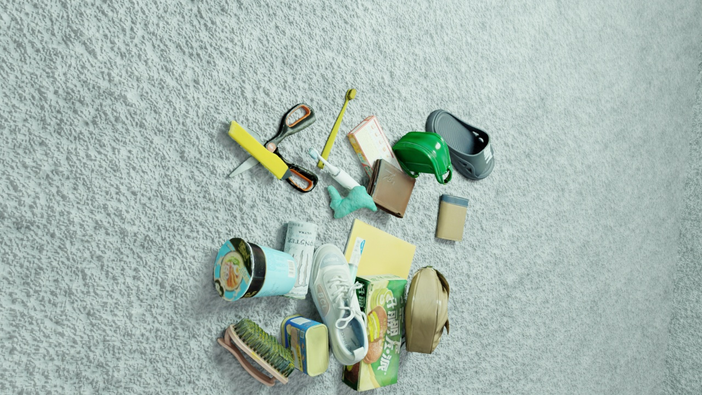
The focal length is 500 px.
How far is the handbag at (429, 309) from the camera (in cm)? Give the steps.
Edge pixels: (427, 265), (427, 353)
Actual size across the line of sight ≈ 19.7 cm
Size in pixels = 353 − 265 = 88 px
Distance from the camera = focal length × actual size / size in pixels = 500 × 19.7 / 88 = 111.9 cm
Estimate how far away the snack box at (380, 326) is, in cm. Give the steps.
Edge pixels: (383, 275), (368, 390)
Actual size across the line of sight ≈ 25.4 cm
Size in pixels = √((383 − 368)² + (390 − 275)²) = 116 px
Distance from the camera = focal length × actual size / size in pixels = 500 × 25.4 / 116 = 109.5 cm
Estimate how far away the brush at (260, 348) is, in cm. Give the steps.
Edge pixels: (225, 329), (288, 381)
Actual size across the line of sight ≈ 14.8 cm
Size in pixels = √((288 − 225)² + (381 − 329)²) = 82 px
Distance from the camera = focal length × actual size / size in pixels = 500 × 14.8 / 82 = 90.2 cm
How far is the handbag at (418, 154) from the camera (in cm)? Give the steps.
Edge pixels: (393, 151), (449, 151)
Actual size across the line of sight ≈ 12.7 cm
Size in pixels = 449 − 393 = 56 px
Distance from the camera = focal length × actual size / size in pixels = 500 × 12.7 / 56 = 113.4 cm
